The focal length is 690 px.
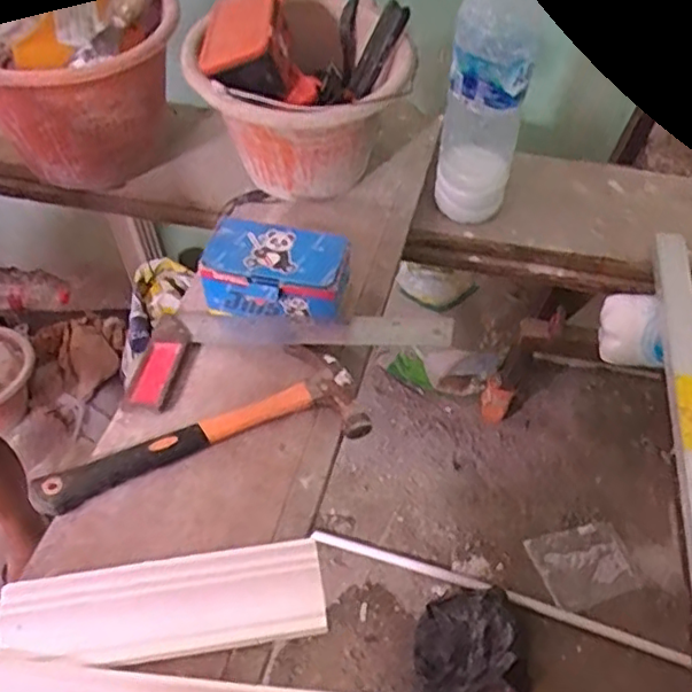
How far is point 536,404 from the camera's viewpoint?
1641 millimetres

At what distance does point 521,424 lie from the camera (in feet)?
5.25

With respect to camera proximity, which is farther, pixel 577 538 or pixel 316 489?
pixel 577 538

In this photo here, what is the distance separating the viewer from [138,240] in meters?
1.44

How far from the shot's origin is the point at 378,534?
141.9 centimetres

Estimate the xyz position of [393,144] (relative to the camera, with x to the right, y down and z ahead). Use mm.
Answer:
(61, -263, 887)

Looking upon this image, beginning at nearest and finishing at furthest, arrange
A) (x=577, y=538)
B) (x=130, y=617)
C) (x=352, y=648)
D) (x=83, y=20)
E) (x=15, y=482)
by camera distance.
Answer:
(x=130, y=617), (x=83, y=20), (x=15, y=482), (x=352, y=648), (x=577, y=538)

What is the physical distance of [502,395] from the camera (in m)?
1.55

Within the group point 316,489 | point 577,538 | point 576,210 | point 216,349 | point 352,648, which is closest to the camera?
point 316,489

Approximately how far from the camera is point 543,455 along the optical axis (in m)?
1.55

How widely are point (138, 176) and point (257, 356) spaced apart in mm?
391

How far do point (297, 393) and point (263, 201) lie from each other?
29.7cm

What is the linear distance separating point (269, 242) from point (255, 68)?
0.623 ft

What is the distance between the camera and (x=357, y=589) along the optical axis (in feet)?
4.39

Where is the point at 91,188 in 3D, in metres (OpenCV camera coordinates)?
(-0.333, -0.206, 0.903)

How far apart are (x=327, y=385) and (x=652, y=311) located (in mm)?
408

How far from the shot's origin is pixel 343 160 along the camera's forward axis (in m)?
0.79

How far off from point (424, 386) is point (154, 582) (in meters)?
1.16

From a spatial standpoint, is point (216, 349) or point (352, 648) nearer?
point (216, 349)

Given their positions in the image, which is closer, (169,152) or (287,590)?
(287,590)

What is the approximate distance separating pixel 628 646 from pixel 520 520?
0.30 meters

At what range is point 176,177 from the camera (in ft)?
3.19

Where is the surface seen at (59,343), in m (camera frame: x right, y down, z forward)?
(-0.664, -0.006, 1.608)
